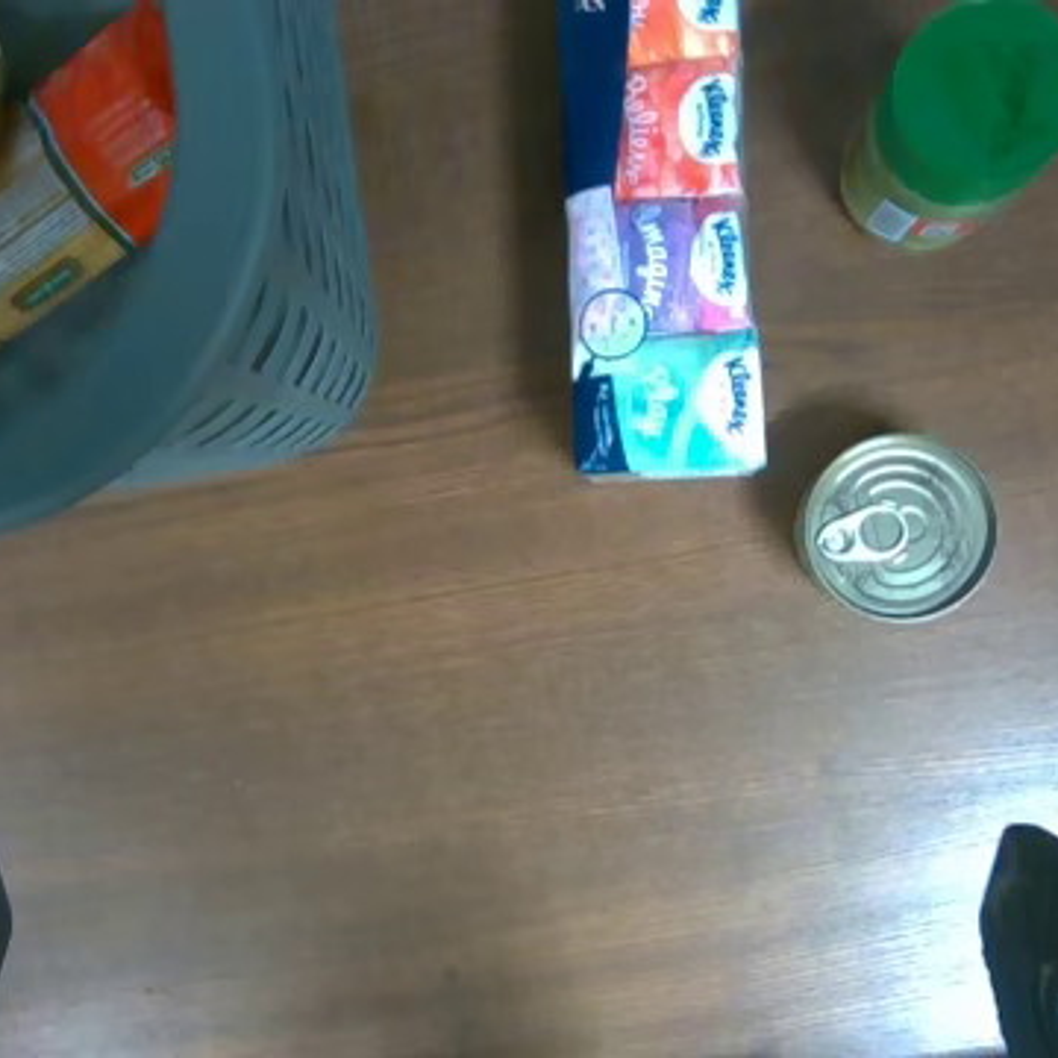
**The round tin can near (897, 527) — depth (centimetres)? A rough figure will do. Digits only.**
39

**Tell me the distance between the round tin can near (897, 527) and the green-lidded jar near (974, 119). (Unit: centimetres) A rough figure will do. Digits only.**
15

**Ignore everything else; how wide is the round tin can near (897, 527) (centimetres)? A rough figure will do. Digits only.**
7

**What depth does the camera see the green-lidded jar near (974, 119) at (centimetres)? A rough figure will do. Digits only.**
33

